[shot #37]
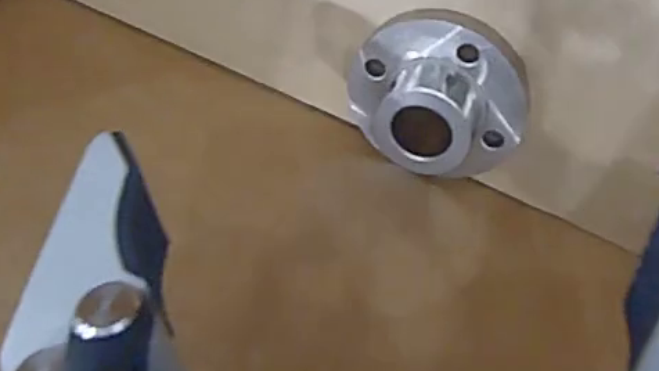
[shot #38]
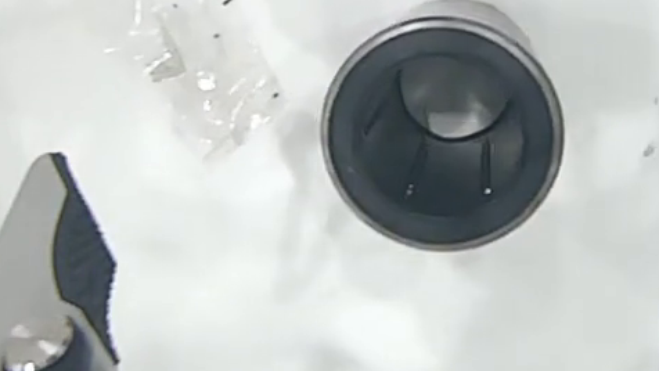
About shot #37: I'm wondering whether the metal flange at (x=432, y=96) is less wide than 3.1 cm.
No
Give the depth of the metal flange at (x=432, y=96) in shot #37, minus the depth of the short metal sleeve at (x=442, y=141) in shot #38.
4.0 cm
